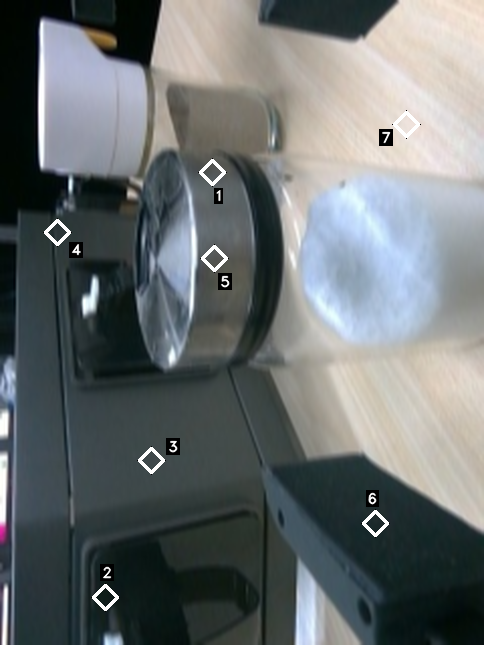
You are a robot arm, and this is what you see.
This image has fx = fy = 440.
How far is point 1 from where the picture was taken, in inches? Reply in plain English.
The depth of point 1 is 3.7 inches.
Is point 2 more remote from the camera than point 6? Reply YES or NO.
YES
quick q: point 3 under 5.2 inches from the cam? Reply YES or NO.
NO
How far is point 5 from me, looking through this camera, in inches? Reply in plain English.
The depth of point 5 is 3.5 inches.
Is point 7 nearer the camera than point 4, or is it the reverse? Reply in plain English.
In the comparison between point 7 and point 4, the closer to the camera is point 7.
